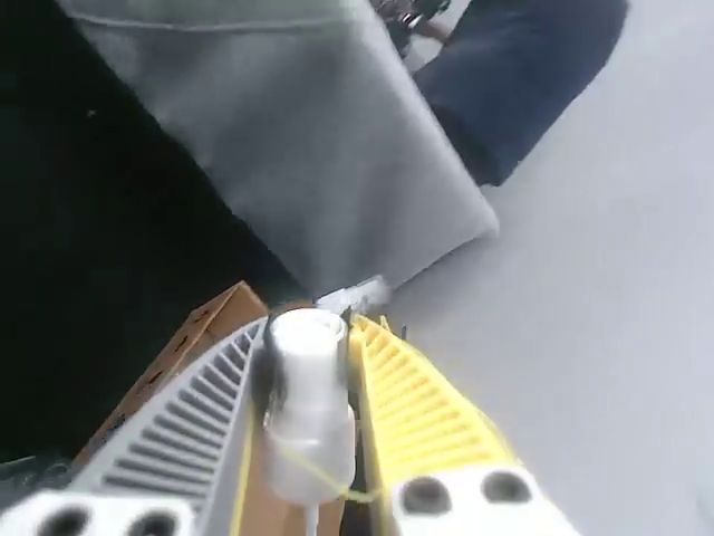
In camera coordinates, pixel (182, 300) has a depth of 394 millimetres.
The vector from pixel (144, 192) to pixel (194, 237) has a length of 55 millimetres.
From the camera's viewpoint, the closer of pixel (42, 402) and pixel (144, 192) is pixel (42, 402).
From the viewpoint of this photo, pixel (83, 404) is 291 millimetres away.
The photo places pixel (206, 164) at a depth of 463 millimetres.
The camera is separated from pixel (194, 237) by 442 millimetres.
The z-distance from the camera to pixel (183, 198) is 453 millimetres.
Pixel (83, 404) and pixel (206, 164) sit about 243 millimetres from each other.
